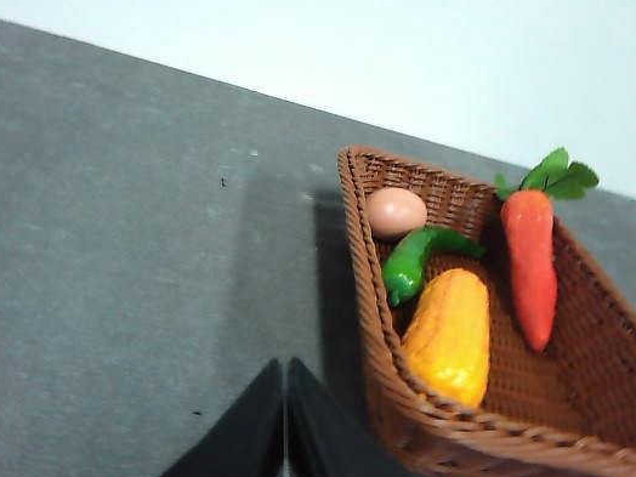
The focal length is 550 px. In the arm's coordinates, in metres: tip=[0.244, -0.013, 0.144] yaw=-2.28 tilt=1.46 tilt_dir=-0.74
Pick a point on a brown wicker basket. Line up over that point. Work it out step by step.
Brown wicker basket: at (606, 368)
Where the gripper would land: below the image
Gap right in the image ~ 0.231 m
Gap up in the image ~ 0.175 m
Image right, in the arm's axes = (cos(yaw), sin(yaw)) = (cos(-2.28), sin(-2.28)) = (-0.651, -0.759)
Image up, in the arm's axes = (-sin(yaw), cos(yaw)) = (0.759, -0.651)
Move = gap right * image right + gap up * image up = 0.231 * (-0.651, -0.759) + 0.175 * (0.759, -0.651) = (-0.018, -0.289) m
Goal = tip + move = (0.244, -0.013) + (-0.018, -0.289) = (0.226, -0.302) m
Length of the move = sqrt((-0.018)**2 + (-0.289)**2) = 0.290 m
Lined up to begin with (within 0.02 m)? 0.290 >= 0.02, so no
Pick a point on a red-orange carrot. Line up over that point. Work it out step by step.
Red-orange carrot: at (532, 263)
Where the gripper would land: below the image
Gap right in the image ~ 0.208 m
Gap up in the image ~ 0.261 m
Image right, in the arm's axes = (cos(yaw), sin(yaw)) = (cos(-2.28), sin(-2.28)) = (-0.651, -0.759)
Image up, in the arm's axes = (-sin(yaw), cos(yaw)) = (0.759, -0.651)
Move = gap right * image right + gap up * image up = 0.208 * (-0.651, -0.759) + 0.261 * (0.759, -0.651) = (0.063, -0.328) m
Goal = tip + move = (0.244, -0.013) + (0.063, -0.328) = (0.307, -0.341) m
Length of the move = sqrt(0.063**2 + (-0.328)**2) = 0.334 m
Lined up to begin with (within 0.02 m)? 0.334 >= 0.02, so no
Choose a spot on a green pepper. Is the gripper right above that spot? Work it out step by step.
Green pepper: at (416, 261)
Where the gripper would land: below the image
Gap right in the image ~ 0.113 m
Gap up in the image ~ 0.230 m
Image right, in the arm's axes = (cos(yaw), sin(yaw)) = (cos(-2.28), sin(-2.28)) = (-0.651, -0.759)
Image up, in the arm's axes = (-sin(yaw), cos(yaw)) = (0.759, -0.651)
Move = gap right * image right + gap up * image up = 0.113 * (-0.651, -0.759) + 0.230 * (0.759, -0.651) = (0.101, -0.235) m
Goal = tip + move = (0.244, -0.013) + (0.101, -0.235) = (0.345, -0.248) m
Length of the move = sqrt(0.101**2 + (-0.235)**2) = 0.256 m
Lined up (within 0.02 m)? 0.256 >= 0.02, so no
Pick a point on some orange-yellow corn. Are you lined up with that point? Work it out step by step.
Orange-yellow corn: at (450, 335)
Where the gripper would land: below the image
Gap right in the image ~ 0.108 m
Gap up in the image ~ 0.137 m
Image right, in the arm's axes = (cos(yaw), sin(yaw)) = (cos(-2.28), sin(-2.28)) = (-0.651, -0.759)
Image up, in the arm's axes = (-sin(yaw), cos(yaw)) = (0.759, -0.651)
Move = gap right * image right + gap up * image up = 0.108 * (-0.651, -0.759) + 0.137 * (0.759, -0.651) = (0.034, -0.171) m
Goal = tip + move = (0.244, -0.013) + (0.034, -0.171) = (0.278, -0.184) m
Length of the move = sqrt(0.034**2 + (-0.171)**2) = 0.174 m
Lined up (within 0.02 m)? 0.174 >= 0.02, so no
